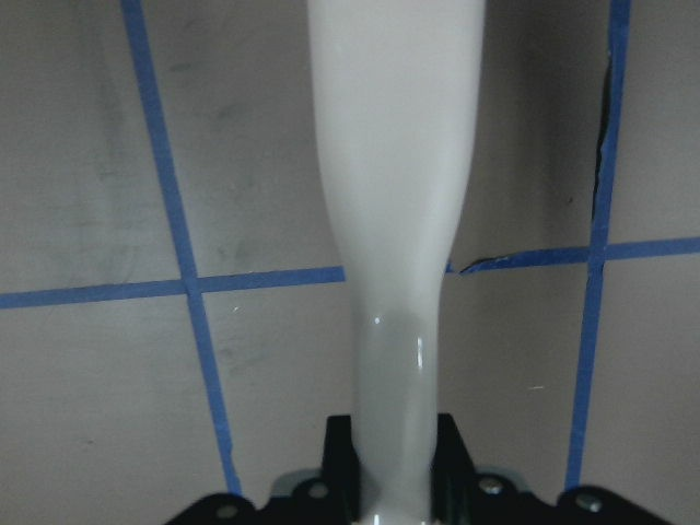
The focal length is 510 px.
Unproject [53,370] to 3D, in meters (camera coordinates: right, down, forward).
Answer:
(-0.190, 0.068, 0.322)

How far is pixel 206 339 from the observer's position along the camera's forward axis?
0.313m

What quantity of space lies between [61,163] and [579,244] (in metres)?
0.288

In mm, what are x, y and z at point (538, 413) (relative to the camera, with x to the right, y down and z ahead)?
(122, 98, 332)

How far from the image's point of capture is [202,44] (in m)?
0.250

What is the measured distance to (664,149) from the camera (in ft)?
0.873

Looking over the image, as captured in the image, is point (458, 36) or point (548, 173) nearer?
point (458, 36)

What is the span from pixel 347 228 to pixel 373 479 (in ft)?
0.216

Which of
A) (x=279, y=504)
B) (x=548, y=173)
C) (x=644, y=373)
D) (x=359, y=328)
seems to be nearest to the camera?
(x=279, y=504)

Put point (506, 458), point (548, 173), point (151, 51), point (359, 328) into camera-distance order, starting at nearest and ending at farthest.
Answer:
point (359, 328) < point (151, 51) < point (548, 173) < point (506, 458)

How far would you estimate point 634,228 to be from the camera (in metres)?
0.283

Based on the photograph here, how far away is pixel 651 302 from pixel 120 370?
328 mm

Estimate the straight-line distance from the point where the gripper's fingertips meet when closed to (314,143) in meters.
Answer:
0.165

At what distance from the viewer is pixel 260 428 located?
1.110 feet

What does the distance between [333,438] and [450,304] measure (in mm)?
175

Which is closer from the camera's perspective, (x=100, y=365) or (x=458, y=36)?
(x=458, y=36)

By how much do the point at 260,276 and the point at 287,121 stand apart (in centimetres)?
8.9

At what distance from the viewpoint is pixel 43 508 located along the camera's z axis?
368mm

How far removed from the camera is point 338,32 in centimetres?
12.1

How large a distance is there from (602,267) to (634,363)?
0.073 metres

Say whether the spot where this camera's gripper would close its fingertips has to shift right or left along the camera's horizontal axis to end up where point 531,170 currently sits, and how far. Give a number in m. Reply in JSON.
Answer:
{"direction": "right", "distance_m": 0.084}

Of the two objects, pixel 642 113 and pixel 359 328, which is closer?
pixel 359 328

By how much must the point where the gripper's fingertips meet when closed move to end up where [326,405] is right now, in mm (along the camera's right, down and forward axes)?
(-28, 34, 170)

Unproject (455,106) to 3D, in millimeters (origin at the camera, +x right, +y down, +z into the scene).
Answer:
(26, -40, 128)

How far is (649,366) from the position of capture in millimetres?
318

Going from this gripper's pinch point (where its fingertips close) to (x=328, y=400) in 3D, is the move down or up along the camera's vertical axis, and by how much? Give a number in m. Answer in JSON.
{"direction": "down", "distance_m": 0.031}

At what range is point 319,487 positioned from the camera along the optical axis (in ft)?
0.374
